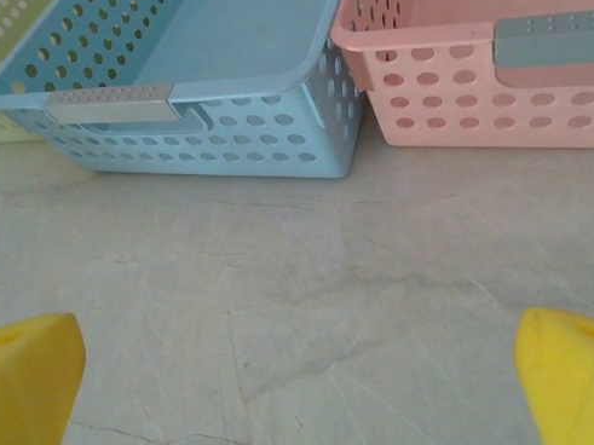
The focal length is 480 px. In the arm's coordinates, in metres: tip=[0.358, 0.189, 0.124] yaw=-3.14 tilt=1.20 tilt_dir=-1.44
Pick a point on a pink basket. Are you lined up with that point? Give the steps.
Pink basket: pixel (453, 113)
Going straight down, the gripper lands at: (394, 444)
Offset right in the picture: about 0.050 m
Offset up in the picture: about 0.120 m
Picture right, in the arm's axes = (cos(yaw), sin(yaw)) = (cos(-3.14), sin(-3.14)) = (-1.000, -0.002)
Picture up, in the arm's axes = (-sin(yaw), cos(yaw)) = (0.002, -1.000)
Move = offset right * picture right + offset up * picture up = 0.050 * (-1.000, -0.002) + 0.120 * (0.002, -1.000) = (-0.050, -0.120) m
Target = tip + move = (0.358, 0.189) + (-0.050, -0.120) = (0.308, 0.069) m
Length of the move = sqrt((-0.050)^2 + (-0.120)^2) = 0.130 m
Lined up (within 0.02 m)? 0.130 >= 0.02, so no
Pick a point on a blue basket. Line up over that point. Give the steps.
Blue basket: pixel (211, 137)
Going straight down, the gripper lands at: (394, 444)
Offset right in the picture: about -0.065 m
Offset up in the picture: about 0.130 m
Picture right, in the arm's axes = (cos(yaw), sin(yaw)) = (cos(-3.14), sin(-3.14)) = (-1.000, -0.002)
Picture up, in the arm's axes = (-sin(yaw), cos(yaw)) = (0.002, -1.000)
Move = offset right * picture right + offset up * picture up = -0.065 * (-1.000, -0.002) + 0.130 * (0.002, -1.000) = (0.065, -0.130) m
Target = tip + move = (0.358, 0.189) + (0.065, -0.130) = (0.423, 0.059) m
Length of the move = sqrt(0.065^2 + (-0.130)^2) = 0.145 m
Lined up before the move (within 0.02 m)? 0.145 >= 0.02, so no
